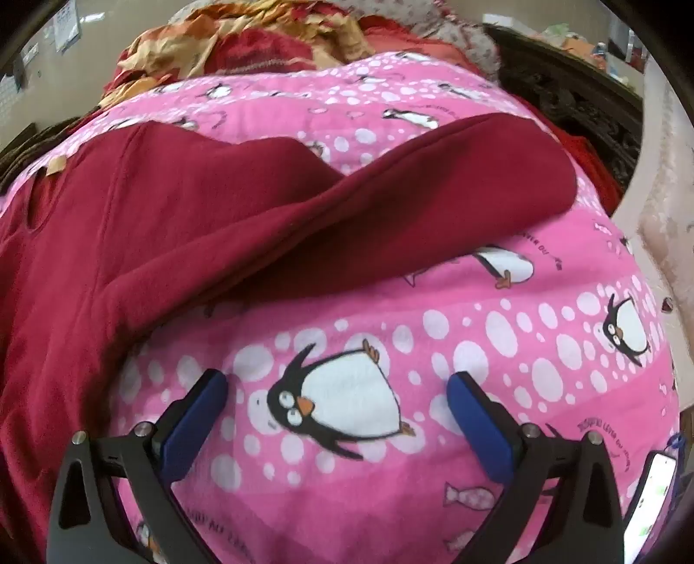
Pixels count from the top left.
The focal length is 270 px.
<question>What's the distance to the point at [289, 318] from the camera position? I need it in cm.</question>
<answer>11.2 cm</answer>
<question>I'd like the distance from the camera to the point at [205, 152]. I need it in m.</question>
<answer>0.118 m</answer>
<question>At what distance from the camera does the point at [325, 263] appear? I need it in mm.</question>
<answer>115 mm</answer>
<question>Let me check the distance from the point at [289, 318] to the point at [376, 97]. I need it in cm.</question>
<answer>22.6 cm</answer>
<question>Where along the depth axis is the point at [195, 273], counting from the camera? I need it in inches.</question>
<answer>3.4 in</answer>
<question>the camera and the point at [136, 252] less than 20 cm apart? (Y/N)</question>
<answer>Y</answer>
